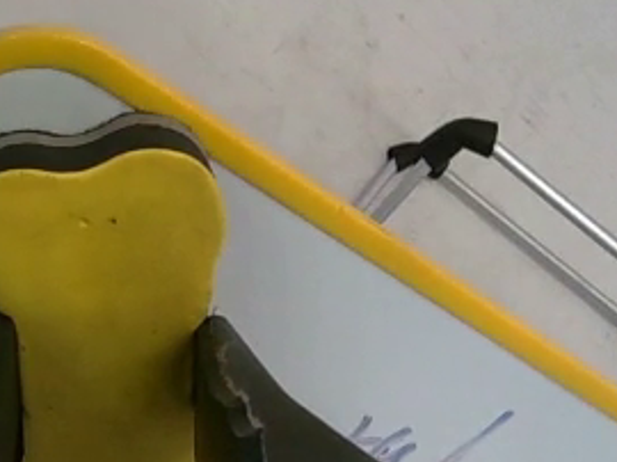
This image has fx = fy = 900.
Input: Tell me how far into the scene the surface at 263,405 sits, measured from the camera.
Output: 10.3 centimeters
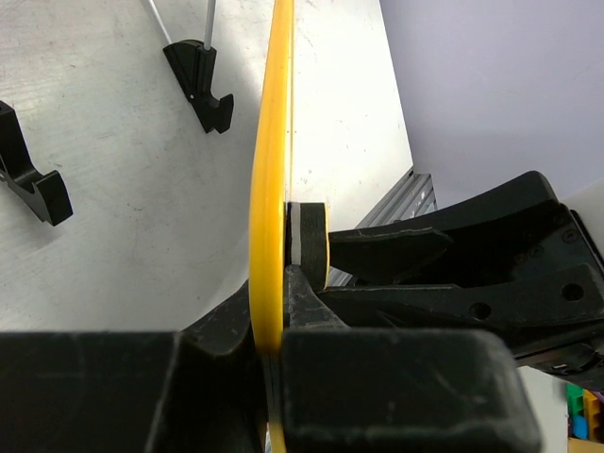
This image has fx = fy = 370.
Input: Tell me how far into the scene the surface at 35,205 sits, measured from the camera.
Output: 20.0 centimeters
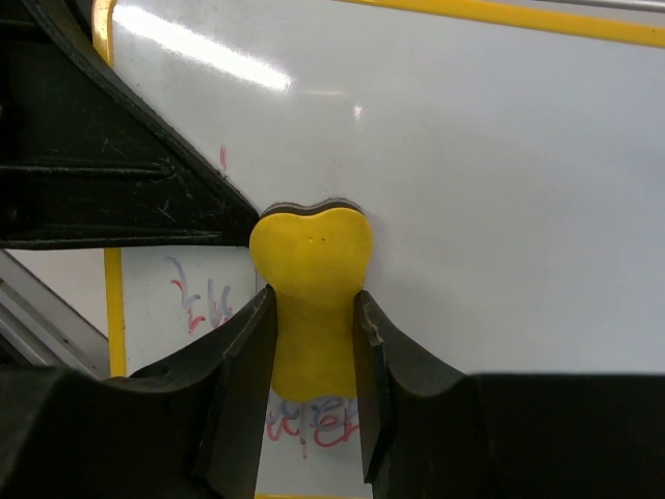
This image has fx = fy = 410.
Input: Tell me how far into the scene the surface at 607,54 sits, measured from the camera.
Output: 13.8 centimeters
